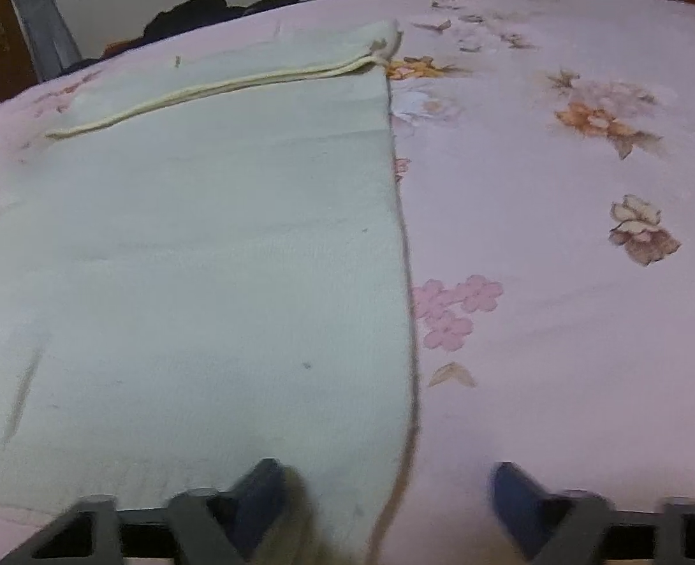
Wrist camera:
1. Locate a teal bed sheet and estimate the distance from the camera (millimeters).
I don't see any teal bed sheet in this image.
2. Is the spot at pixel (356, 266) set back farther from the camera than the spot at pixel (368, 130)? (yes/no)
No.
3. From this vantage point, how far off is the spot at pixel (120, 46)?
It's roughly 1535 mm from the lens.
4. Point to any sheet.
(643, 331)
